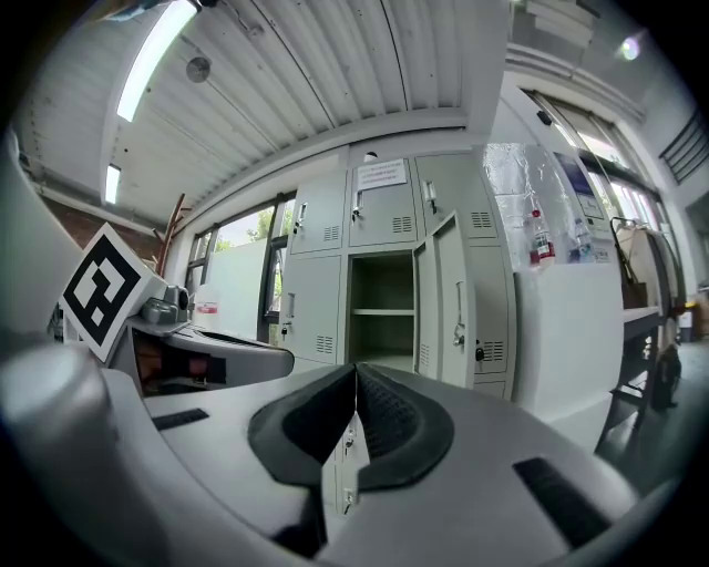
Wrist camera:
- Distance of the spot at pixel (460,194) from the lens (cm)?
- 53.4 cm.
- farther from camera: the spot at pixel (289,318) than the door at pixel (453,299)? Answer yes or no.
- Yes.
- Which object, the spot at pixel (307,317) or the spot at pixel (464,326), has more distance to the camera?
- The spot at pixel (307,317).
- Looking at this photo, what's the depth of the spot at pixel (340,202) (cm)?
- 70.3 cm.
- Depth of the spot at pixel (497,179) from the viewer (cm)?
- 49.8 cm.
